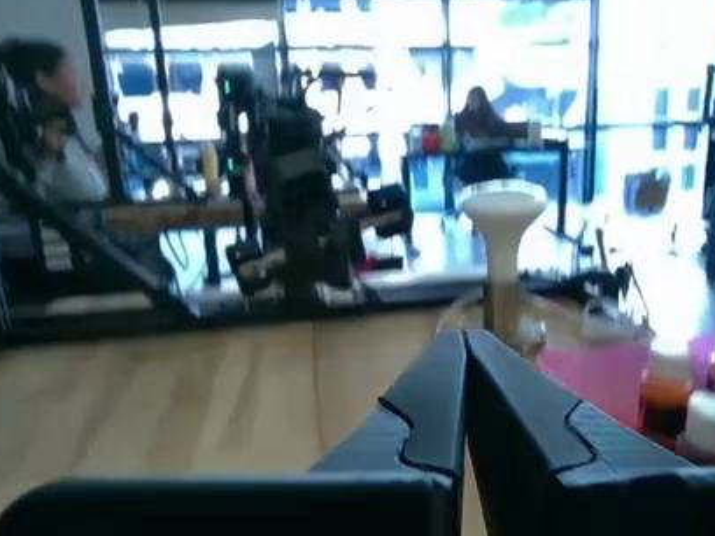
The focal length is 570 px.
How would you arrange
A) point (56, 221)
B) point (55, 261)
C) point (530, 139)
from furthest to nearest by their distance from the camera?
point (530, 139) → point (55, 261) → point (56, 221)

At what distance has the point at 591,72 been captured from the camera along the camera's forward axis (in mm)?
4246

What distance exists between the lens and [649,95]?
4.248 m

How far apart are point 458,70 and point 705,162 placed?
2.027 metres

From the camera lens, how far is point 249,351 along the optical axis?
667 millimetres

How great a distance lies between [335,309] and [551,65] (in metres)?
4.173

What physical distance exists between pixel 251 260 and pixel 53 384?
248 mm

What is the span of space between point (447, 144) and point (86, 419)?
4.070 metres

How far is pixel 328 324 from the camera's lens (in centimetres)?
73.2

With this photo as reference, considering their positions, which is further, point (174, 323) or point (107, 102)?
point (107, 102)

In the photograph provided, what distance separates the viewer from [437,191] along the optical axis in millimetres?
4497

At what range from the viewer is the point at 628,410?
1.464 ft

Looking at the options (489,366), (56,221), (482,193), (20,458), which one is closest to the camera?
(489,366)

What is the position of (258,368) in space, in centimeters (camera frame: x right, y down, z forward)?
(-10.2, 10.6, 61.7)

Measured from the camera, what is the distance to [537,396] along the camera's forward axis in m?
0.075

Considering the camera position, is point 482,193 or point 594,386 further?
point 482,193

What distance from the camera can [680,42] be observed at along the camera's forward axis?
4.131m

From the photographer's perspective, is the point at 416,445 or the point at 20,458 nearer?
the point at 416,445

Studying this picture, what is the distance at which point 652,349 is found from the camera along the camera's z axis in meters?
0.363

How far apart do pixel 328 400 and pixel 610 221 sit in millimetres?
4492

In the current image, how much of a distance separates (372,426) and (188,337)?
688mm

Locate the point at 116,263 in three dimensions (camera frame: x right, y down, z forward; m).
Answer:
(-0.280, -0.006, 0.702)

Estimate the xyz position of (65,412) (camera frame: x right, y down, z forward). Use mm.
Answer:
(-266, 133, 555)
